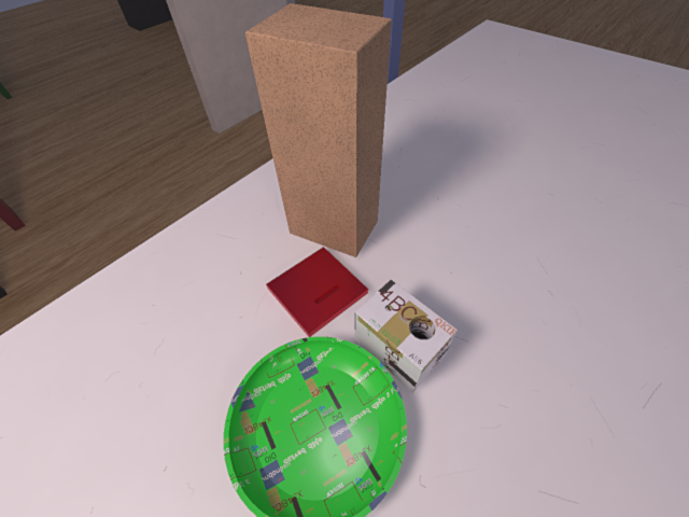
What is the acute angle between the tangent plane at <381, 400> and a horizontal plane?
Approximately 36 deg.
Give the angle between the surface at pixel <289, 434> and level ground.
Approximately 0 deg.
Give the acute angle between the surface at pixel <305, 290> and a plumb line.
Approximately 90 deg.
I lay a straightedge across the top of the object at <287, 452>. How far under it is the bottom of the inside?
Approximately 1.8 cm.
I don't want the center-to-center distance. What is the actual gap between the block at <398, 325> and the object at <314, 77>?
Approximately 6.8 cm.
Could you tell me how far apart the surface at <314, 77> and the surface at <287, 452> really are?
Approximately 27.1 cm.
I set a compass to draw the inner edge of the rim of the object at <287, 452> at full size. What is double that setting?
Approximately 12.7 cm.
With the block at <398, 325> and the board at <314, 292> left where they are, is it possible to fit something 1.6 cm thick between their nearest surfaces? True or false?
True.
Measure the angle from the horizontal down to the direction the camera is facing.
Approximately 52 deg.
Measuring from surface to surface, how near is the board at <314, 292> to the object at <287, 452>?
Approximately 1.2 cm.
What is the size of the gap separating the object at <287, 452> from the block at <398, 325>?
Approximately 0.6 cm.
